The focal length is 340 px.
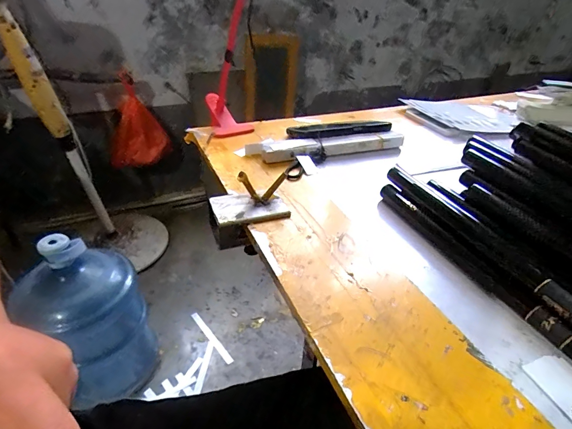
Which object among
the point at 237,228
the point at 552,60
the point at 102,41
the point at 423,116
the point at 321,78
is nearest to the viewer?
the point at 237,228

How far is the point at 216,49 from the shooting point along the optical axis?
135.8 centimetres

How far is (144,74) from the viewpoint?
4.350 ft

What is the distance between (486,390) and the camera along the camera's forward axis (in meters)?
0.225

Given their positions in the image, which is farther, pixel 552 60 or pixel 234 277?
pixel 552 60

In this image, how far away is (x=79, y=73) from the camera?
121.6 centimetres

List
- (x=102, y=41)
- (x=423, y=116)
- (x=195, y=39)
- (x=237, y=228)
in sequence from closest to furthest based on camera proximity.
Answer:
(x=237, y=228)
(x=423, y=116)
(x=102, y=41)
(x=195, y=39)

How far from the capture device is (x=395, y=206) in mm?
391

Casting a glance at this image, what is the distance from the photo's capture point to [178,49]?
1335 mm

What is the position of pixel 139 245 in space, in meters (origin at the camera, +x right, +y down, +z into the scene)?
(-0.564, 0.120, 1.304)

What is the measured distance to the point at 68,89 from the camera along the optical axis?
4.032 feet

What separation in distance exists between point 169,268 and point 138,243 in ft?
0.576

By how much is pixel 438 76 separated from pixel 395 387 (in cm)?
193.0

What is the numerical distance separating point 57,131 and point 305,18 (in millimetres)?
1073

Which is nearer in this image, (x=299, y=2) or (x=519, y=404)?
(x=519, y=404)

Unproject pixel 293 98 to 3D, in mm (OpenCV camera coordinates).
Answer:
(32, -518, 1514)

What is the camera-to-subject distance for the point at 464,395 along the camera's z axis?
222 mm

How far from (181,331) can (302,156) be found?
820 mm

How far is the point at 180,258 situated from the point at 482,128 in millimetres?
1079

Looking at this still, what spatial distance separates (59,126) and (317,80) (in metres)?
1.112

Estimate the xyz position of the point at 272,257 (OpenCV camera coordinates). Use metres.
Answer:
(-0.012, 0.042, 0.322)

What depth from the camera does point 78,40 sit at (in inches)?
46.47

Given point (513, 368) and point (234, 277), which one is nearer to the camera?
point (513, 368)
